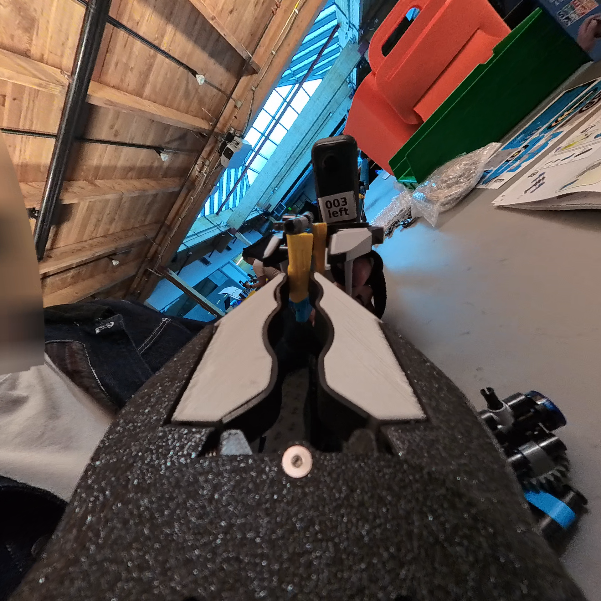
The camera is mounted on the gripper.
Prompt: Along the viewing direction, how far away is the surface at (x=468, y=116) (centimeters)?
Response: It's 42.3 centimeters away.

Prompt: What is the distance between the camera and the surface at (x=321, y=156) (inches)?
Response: It's roughly 9.8 inches from the lens.

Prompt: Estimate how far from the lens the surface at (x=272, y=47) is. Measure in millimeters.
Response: It's 4032 millimeters away.

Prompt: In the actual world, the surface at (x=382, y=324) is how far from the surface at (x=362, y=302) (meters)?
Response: Close to 0.158 meters.

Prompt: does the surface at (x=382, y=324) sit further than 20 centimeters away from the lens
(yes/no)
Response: no

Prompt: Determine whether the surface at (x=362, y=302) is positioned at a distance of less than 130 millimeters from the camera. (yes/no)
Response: no

